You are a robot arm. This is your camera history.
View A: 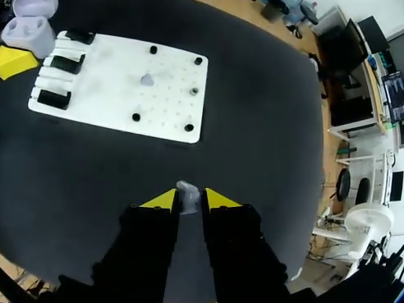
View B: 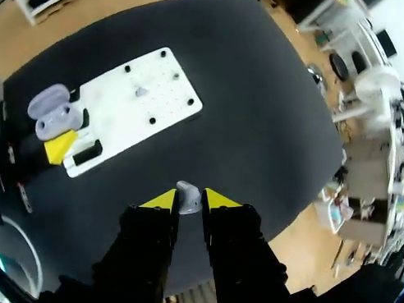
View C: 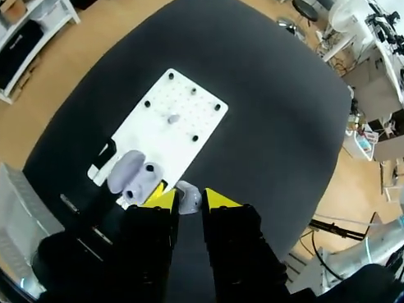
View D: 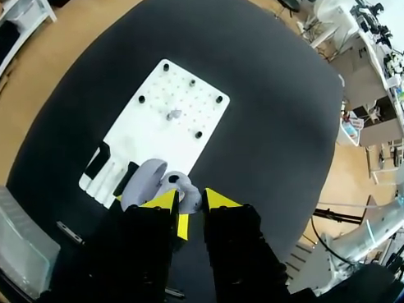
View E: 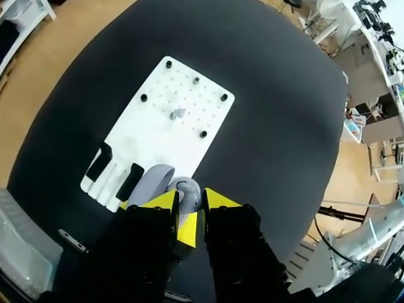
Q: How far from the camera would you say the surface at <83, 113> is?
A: 26.2 centimeters
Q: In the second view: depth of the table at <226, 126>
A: 34.4 centimeters
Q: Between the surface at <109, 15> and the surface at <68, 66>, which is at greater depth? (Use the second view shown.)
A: The surface at <109, 15>
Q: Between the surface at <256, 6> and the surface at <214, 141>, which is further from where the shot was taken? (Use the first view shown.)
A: The surface at <256, 6>
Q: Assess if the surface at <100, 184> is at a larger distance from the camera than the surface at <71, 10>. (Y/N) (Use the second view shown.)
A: N
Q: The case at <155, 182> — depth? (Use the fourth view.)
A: 12.1 centimeters
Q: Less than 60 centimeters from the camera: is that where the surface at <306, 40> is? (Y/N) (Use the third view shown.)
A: N
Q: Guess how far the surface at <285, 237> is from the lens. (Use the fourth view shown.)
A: 34.2 centimeters
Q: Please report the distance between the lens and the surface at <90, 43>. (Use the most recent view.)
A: 26.5 centimeters
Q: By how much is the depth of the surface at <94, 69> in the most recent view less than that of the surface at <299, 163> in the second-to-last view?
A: 9.6 centimeters
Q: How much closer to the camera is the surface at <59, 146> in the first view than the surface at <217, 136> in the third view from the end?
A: 15.6 centimeters
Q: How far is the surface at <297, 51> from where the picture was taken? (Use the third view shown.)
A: 41.2 centimeters
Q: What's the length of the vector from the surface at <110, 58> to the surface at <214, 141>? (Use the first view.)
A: 22.4 centimeters
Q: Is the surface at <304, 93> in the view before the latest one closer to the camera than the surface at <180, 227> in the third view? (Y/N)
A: N
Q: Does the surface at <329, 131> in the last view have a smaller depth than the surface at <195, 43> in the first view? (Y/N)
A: N
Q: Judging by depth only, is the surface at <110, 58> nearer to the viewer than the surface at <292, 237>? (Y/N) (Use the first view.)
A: Y
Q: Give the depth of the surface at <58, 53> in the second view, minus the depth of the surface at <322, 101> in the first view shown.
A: -146.5 centimeters
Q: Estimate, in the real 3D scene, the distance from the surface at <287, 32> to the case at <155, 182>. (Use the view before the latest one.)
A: 57.4 centimeters
